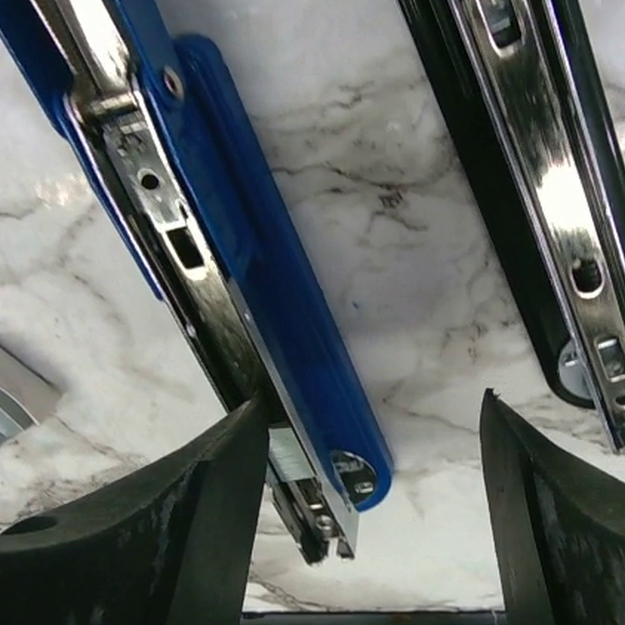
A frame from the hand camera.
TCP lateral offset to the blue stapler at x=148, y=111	4.0 cm to the left
